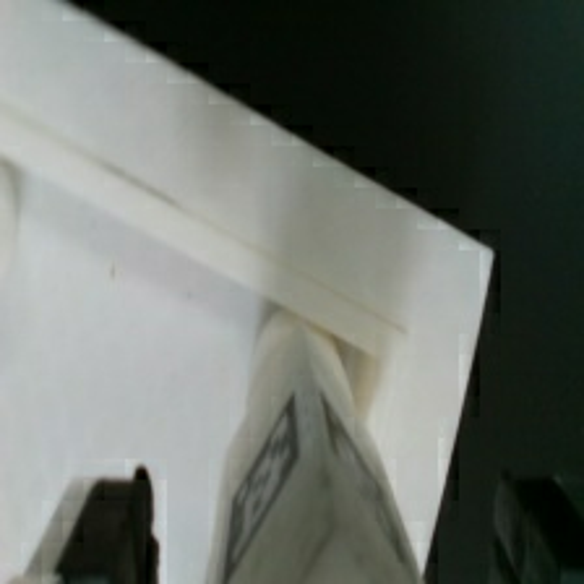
Q1. Verify: the spot at pixel column 202, row 439 has smaller depth from the camera than the spot at pixel column 267, row 235.
Options: Yes | No
A1. No

Q2. Camera distance of the spot at pixel column 355, row 155?
Options: 0.251 m | 0.080 m | 0.141 m
A2. 0.141 m

Q3. How far is the spot at pixel column 337, row 76 from where the picture was taken?
Options: 0.138 m | 0.052 m | 0.085 m
A3. 0.138 m

Q4. Let me know the depth of the spot at pixel column 262, row 345.
Options: 0.136 m | 0.070 m | 0.036 m | 0.018 m
A4. 0.136 m

Q5. How far does the camera sit from the spot at pixel column 181, row 460?
Options: 0.103 m | 0.149 m
A5. 0.149 m

